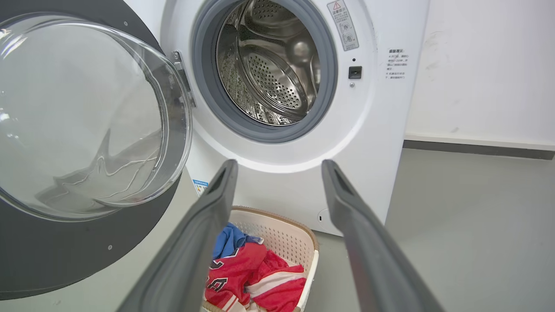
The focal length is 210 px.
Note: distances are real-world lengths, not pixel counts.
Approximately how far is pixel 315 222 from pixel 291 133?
285 mm

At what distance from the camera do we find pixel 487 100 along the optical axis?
2.553ft

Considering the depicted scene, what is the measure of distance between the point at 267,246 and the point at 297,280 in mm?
136

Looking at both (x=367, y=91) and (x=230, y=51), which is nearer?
(x=367, y=91)

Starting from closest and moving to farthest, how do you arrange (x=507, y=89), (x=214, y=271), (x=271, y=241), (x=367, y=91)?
(x=367, y=91) → (x=214, y=271) → (x=271, y=241) → (x=507, y=89)

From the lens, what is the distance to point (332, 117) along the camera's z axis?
17.75 inches

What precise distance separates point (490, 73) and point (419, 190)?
1.611ft

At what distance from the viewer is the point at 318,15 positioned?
0.363m

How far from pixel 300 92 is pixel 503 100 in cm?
75.8

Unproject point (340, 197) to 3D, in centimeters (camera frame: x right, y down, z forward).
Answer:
(2.6, 1.7, 8.7)

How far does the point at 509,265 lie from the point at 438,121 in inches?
22.53

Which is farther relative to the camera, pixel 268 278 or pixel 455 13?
pixel 455 13

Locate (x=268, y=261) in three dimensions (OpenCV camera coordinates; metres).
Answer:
(-0.017, 0.286, 0.573)

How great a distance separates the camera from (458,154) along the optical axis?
2.969 ft

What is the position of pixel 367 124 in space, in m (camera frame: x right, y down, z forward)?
(0.176, -0.058, 0.411)

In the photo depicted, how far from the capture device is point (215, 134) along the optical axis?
23.83 inches

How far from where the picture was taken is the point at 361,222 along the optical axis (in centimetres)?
7.6

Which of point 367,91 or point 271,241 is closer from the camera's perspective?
point 367,91

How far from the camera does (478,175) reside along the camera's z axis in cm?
78.4

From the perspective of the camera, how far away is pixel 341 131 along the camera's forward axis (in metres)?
0.458

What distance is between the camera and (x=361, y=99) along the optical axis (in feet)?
1.335

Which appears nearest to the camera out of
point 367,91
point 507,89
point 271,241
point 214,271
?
point 367,91

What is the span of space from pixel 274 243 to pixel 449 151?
2.882 feet
